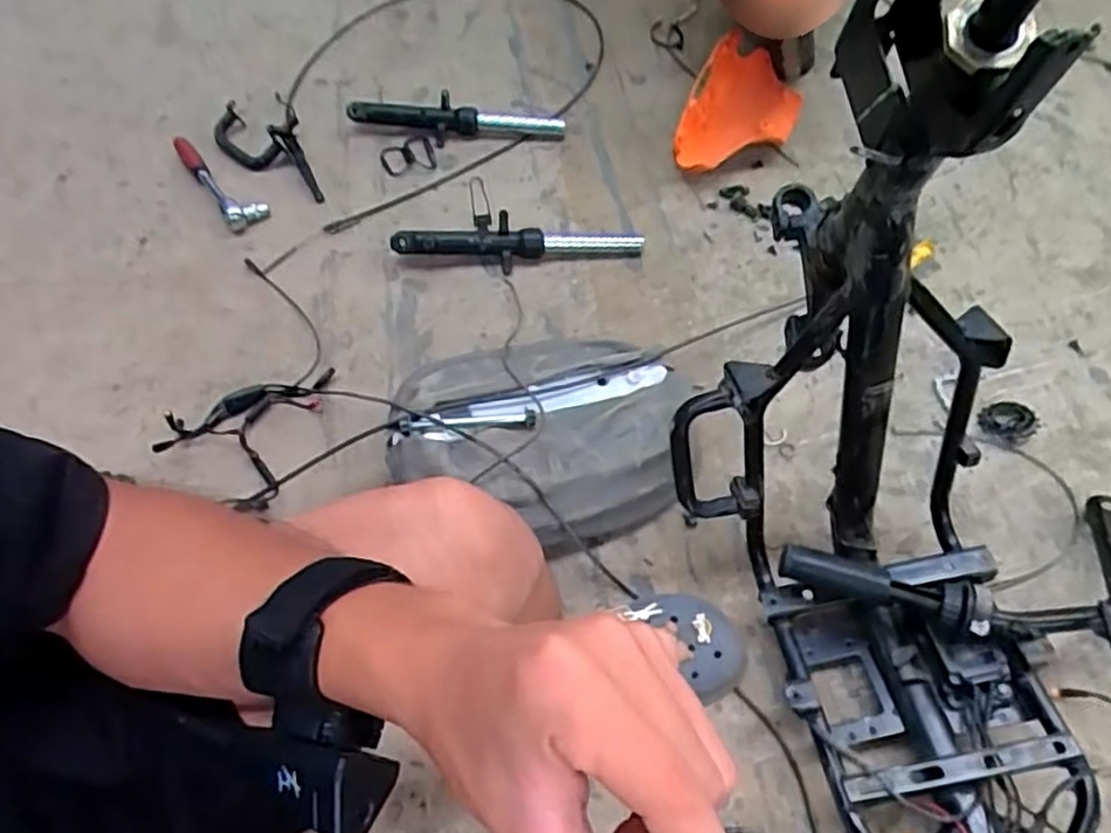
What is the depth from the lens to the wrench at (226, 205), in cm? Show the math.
Opposite edges: (172, 141), (268, 218)
Physical size parallel to the image plane ~ 17.8 cm
Size in pixels = sqrt((268 - 172)**2 + (218 - 141)**2) = 123 px
Focal length ~ 740 px
Distance = focal length * physical size / size in pixels = 740 * 17.8 / 123 = 107.1 cm
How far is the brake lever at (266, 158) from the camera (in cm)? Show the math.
Opposite edges: (215, 141), (323, 193)
Physical size parallel to the image plane ~ 17.4 cm
Size in pixels = sqrt((323 - 215)**2 + (193 - 141)**2) = 120 px
Distance = focal length * physical size / size in pixels = 740 * 17.4 / 120 = 107.3 cm
